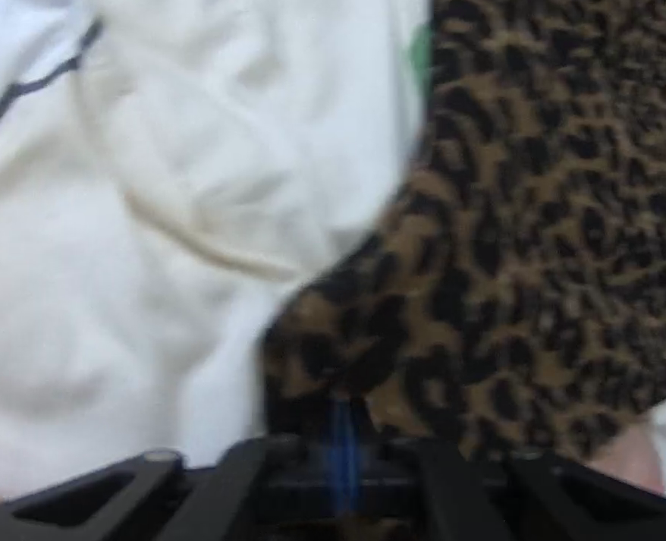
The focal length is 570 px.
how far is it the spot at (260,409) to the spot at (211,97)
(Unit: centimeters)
8.9 centimeters.
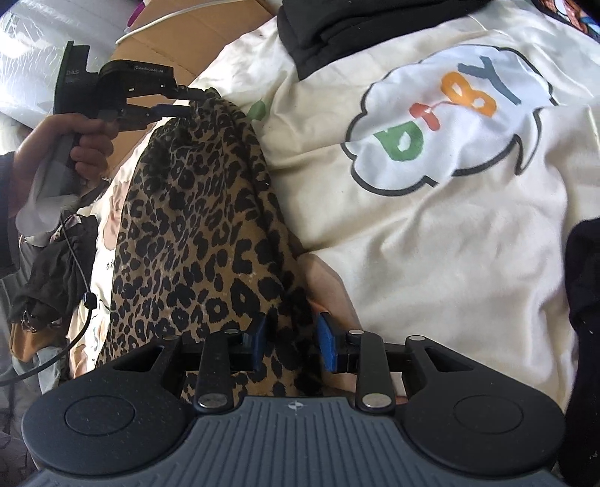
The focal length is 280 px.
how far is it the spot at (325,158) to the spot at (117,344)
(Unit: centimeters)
32.6 centimeters.
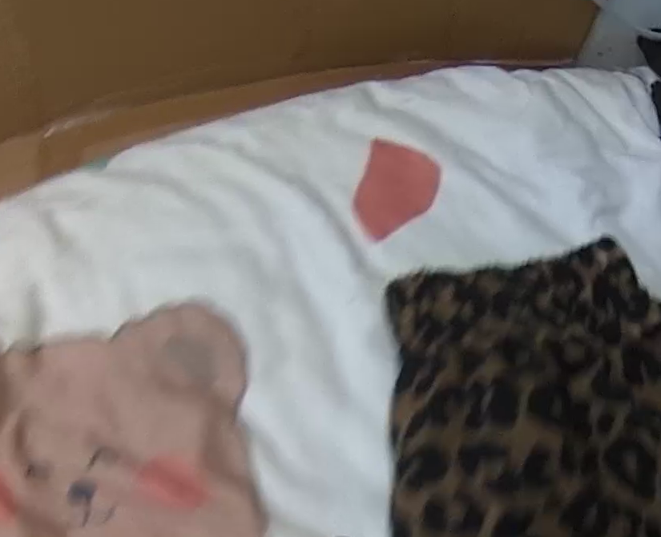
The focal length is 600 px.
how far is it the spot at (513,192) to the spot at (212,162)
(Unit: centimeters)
19.5 centimeters.
